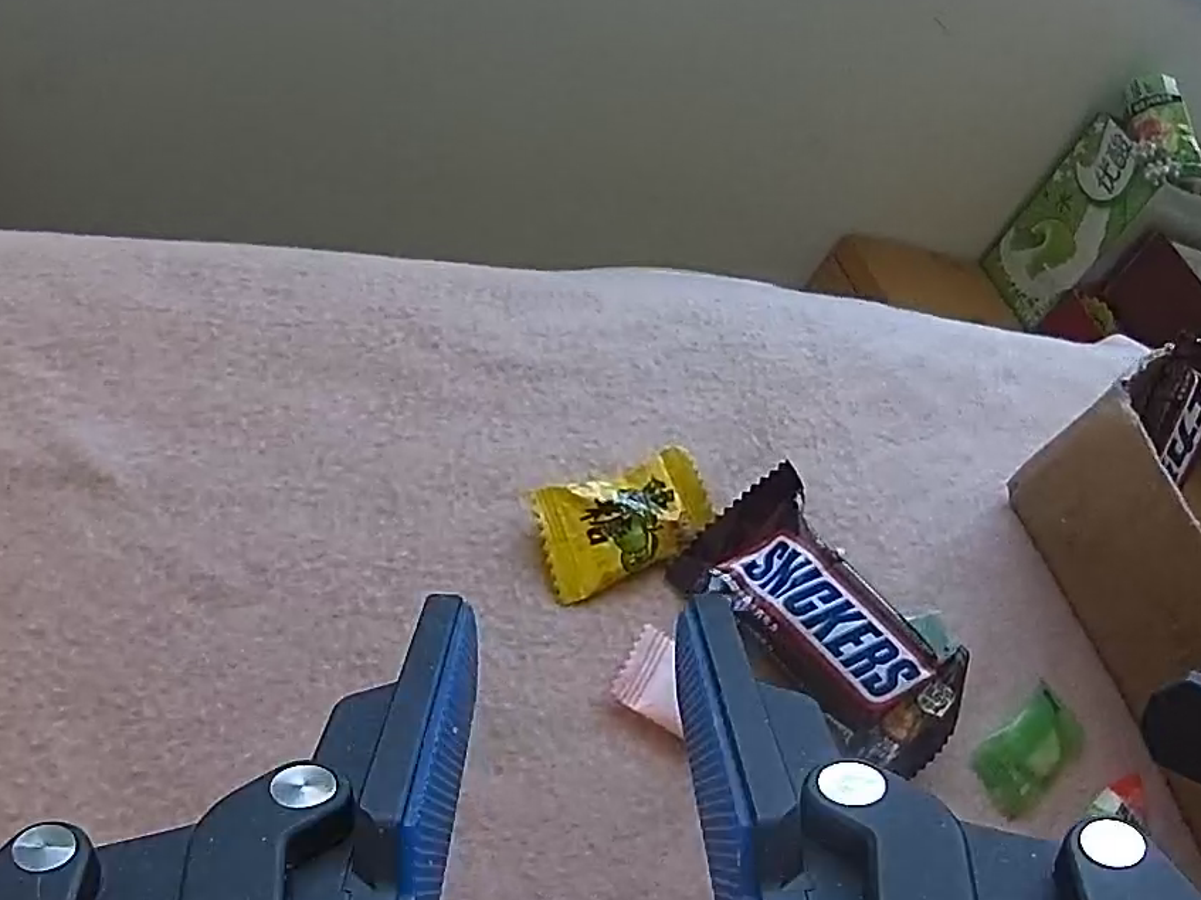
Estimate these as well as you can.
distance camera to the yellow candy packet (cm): 20.9
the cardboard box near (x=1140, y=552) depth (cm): 22.5
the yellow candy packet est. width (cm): 2.4
